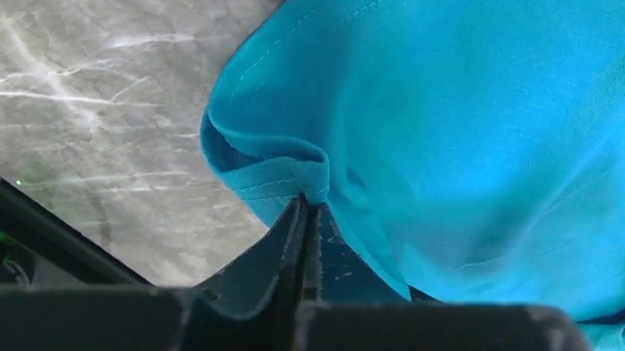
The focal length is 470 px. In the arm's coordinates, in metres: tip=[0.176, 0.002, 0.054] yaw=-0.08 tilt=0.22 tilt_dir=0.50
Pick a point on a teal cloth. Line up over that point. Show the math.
Teal cloth: at (487, 85)
Going straight down, the gripper lands at: (303, 167)
Gap right in the image: about 0.078 m
Gap up in the image: about 0.007 m
Image right, in the arm's axes = (cos(yaw), sin(yaw)) = (cos(-0.08), sin(-0.08)) = (0.997, -0.080)
Image up, in the arm's axes = (-sin(yaw), cos(yaw)) = (0.080, 0.997)
Move = gap right * image right + gap up * image up = 0.078 * (0.997, -0.080) + 0.007 * (0.080, 0.997) = (0.078, 0.001) m
New position = tip + move = (0.176, 0.002) + (0.078, 0.001) = (0.254, 0.003) m
Distance to move = sqrt(0.078^2 + 0.001^2) = 0.078 m
Lined up already (within 0.02 m)? 0.078 >= 0.02, so no
